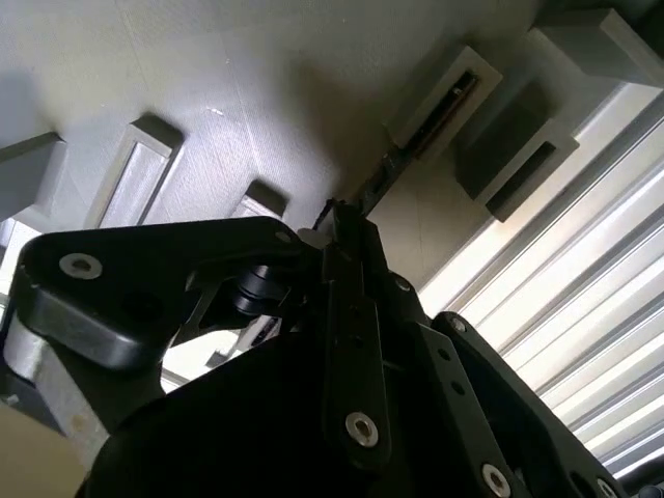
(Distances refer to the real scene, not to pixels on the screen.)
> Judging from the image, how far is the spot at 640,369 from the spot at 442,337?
19.1 cm
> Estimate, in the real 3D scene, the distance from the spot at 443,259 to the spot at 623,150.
8.2 cm
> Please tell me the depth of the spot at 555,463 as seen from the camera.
7.7 cm
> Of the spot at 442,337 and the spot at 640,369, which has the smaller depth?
The spot at 442,337
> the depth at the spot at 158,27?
13.7 cm
